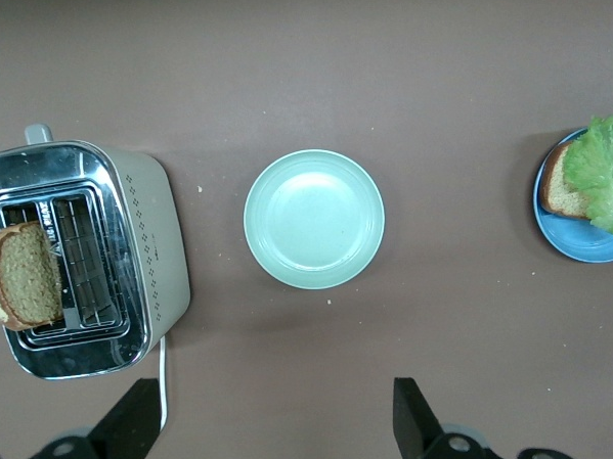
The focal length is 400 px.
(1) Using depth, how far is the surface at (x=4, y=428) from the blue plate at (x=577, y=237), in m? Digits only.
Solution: 0.932
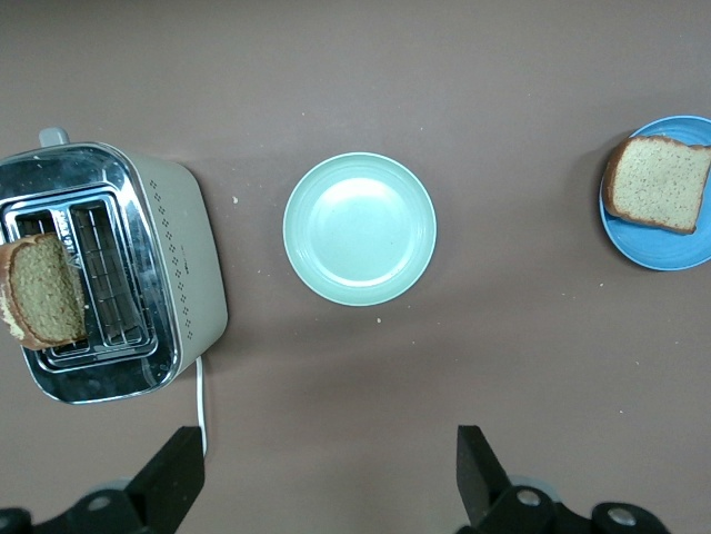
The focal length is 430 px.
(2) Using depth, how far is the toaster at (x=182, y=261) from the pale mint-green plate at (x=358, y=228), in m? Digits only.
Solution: 0.227
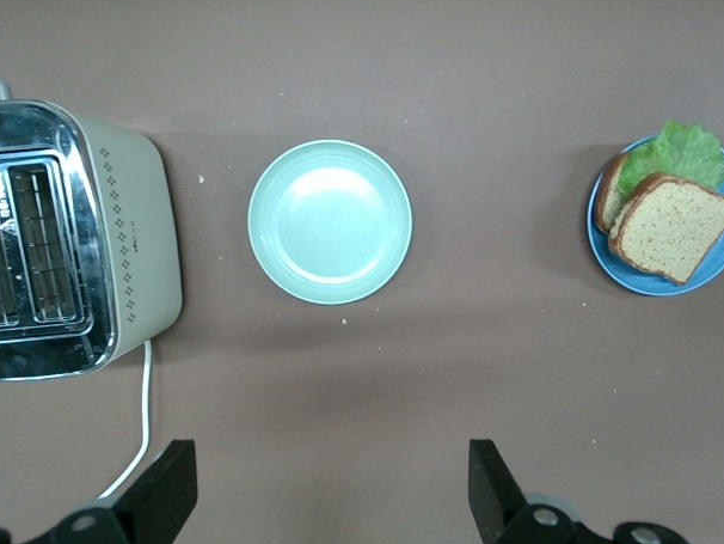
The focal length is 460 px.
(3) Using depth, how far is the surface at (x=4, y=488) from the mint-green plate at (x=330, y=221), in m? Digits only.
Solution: 0.583
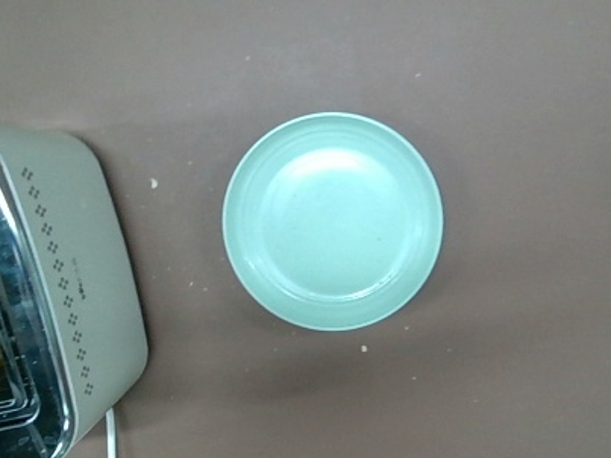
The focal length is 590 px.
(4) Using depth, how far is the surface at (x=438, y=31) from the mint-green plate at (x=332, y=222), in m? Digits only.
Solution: 0.199
